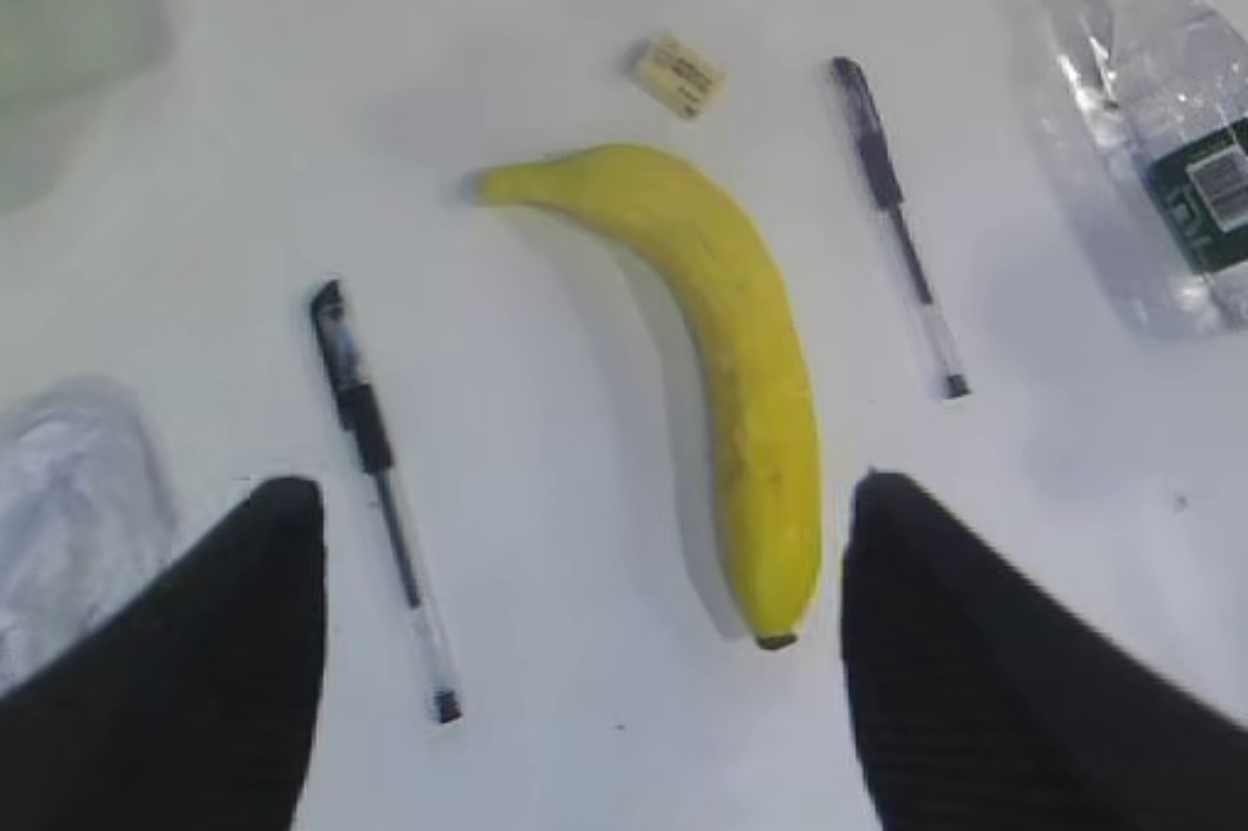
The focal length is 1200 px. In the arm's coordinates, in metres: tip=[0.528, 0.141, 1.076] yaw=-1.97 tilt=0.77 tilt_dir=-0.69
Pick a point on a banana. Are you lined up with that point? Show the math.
Banana: pixel (724, 334)
Spot straight below the gripper: (322, 662)
Gap right in the image ≈ 0.131 m
Gap up in the image ≈ 0.113 m
Image right, in the arm's axes = (cos(yaw), sin(yaw)) = (cos(-1.97), sin(-1.97)) = (-0.389, -0.921)
Image up, in the arm's axes = (-sin(yaw), cos(yaw)) = (0.921, -0.389)
Move = gap right · image right + gap up · image up = 0.131 · (-0.389, -0.921) + 0.113 · (0.921, -0.389) = (0.053, -0.165) m
New position = tip + move = (0.528, 0.141) + (0.053, -0.165) = (0.581, -0.024) m
Length of the move = √(0.053² + (-0.165)²) = 0.173 m
Lined up (within 0.02 m)? 0.173 ≥ 0.02, so no
